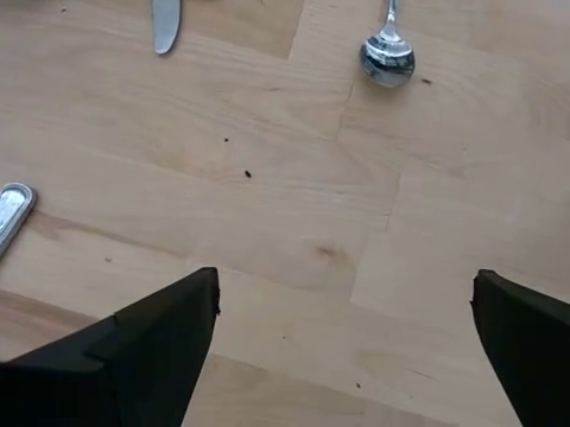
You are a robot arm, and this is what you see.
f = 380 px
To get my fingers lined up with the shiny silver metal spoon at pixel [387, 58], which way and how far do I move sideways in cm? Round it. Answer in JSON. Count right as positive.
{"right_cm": 4}
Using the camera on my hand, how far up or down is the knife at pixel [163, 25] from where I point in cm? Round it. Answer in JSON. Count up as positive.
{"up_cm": 8}
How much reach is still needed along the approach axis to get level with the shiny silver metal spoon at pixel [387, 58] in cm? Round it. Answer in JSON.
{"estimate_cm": 17}
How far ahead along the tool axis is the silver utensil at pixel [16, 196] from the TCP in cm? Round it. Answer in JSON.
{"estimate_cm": 11}
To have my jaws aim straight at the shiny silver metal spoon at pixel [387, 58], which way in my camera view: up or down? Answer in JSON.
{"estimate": "up"}
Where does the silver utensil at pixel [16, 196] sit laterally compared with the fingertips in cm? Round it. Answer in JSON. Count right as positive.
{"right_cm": -18}
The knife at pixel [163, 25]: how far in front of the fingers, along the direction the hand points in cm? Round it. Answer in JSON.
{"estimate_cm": 18}
